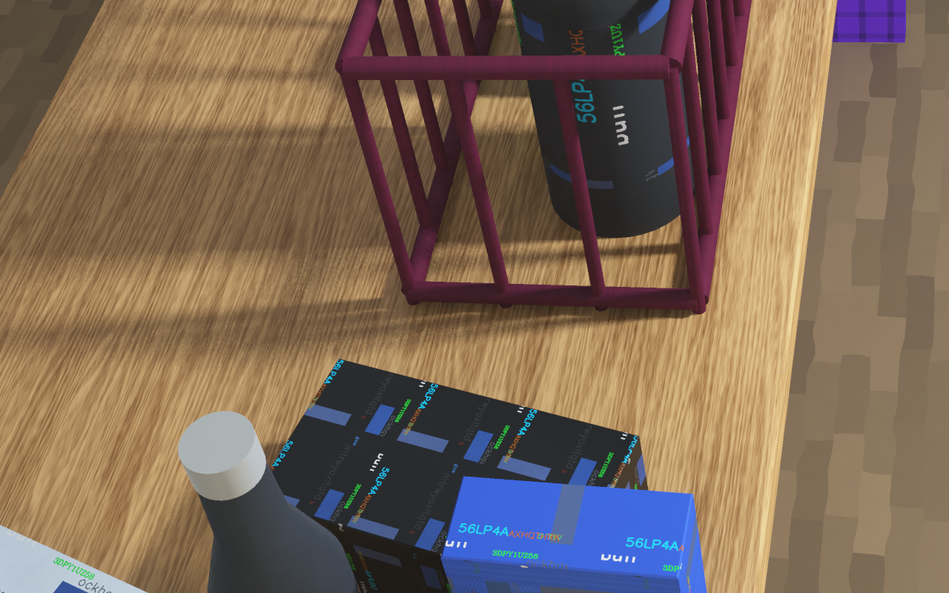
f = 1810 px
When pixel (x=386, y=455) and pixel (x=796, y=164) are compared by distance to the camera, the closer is pixel (x=386, y=455).
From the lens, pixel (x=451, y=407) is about 90.1 cm away.
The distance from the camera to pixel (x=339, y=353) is 102.2 cm.
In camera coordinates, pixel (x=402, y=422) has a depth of 89.9 cm.
